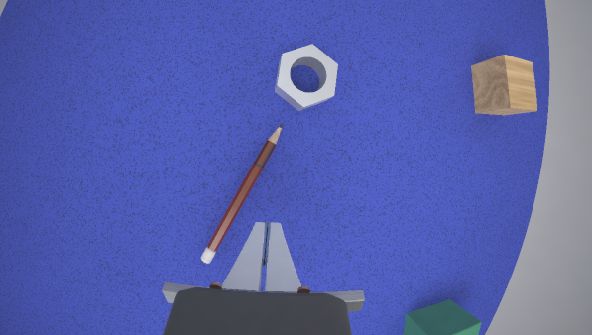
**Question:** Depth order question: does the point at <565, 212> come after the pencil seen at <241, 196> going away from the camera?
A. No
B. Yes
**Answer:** B. Yes

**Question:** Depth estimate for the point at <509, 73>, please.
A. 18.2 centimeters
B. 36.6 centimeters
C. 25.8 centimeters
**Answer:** A. 18.2 centimeters

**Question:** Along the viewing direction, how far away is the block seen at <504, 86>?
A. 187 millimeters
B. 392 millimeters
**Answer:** A. 187 millimeters

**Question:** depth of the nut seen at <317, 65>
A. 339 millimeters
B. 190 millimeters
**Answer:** B. 190 millimeters

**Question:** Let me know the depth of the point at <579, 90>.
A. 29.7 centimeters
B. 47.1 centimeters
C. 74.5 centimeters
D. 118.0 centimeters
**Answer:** D. 118.0 centimeters

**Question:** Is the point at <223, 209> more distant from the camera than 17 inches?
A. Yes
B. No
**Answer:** B. No

